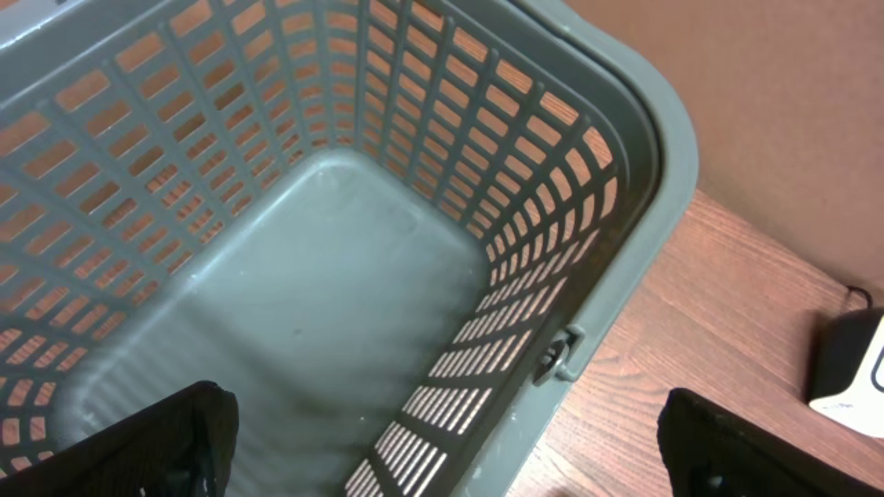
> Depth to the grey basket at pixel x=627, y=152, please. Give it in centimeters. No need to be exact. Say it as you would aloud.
twenty-five centimetres
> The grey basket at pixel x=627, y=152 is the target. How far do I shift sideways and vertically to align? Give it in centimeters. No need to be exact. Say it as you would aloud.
ten centimetres to the right / one centimetre up
